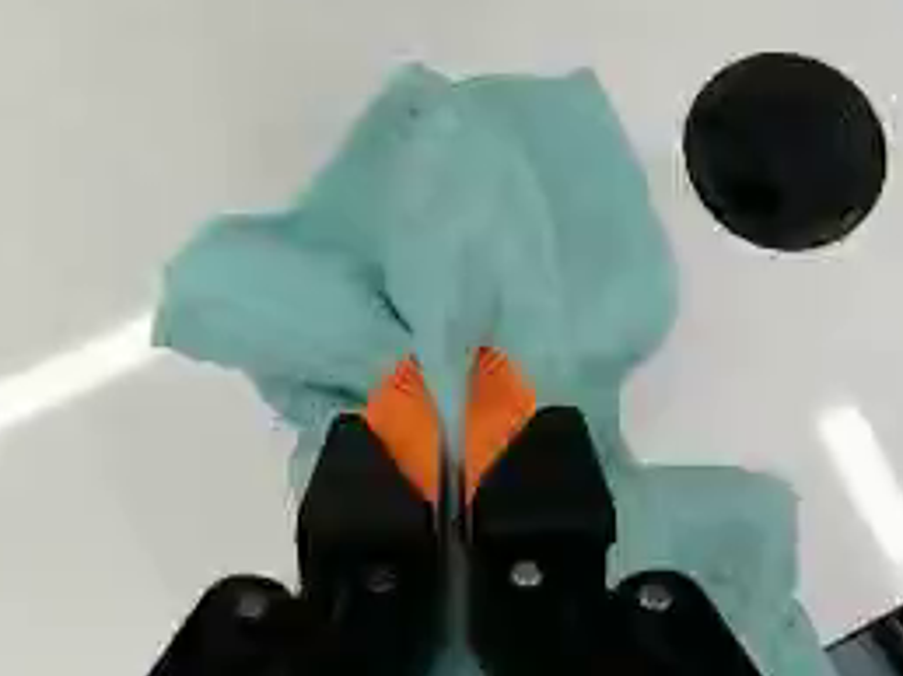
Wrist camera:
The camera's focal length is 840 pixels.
The span of the black disc at (785, 145) from edge to edge is 8.8cm.
